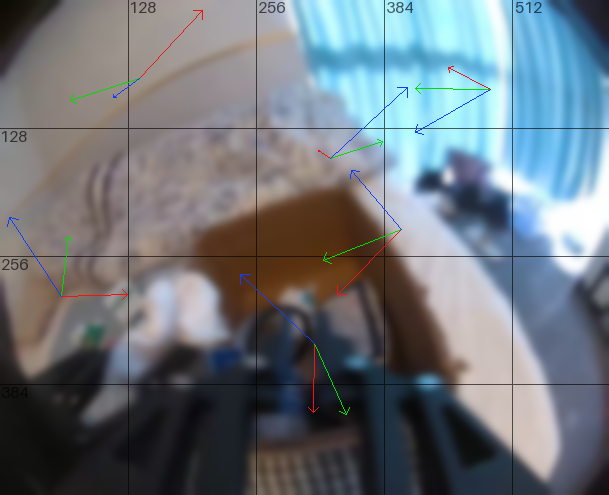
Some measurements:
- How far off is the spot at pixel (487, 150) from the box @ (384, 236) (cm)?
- Roughly 200.4 cm
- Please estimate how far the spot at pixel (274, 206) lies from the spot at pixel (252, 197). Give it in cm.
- Roughly 21.9 cm
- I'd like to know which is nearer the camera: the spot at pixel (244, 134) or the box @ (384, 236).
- The box @ (384, 236)
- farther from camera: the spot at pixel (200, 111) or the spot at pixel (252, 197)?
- The spot at pixel (200, 111)
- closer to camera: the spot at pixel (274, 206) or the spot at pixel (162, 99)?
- The spot at pixel (274, 206)
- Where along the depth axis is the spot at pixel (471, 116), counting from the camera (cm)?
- Roughly 118.0 cm
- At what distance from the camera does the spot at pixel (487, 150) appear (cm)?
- Roughly 134.8 cm
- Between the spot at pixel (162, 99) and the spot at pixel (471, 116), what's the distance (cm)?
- Roughly 203.3 cm
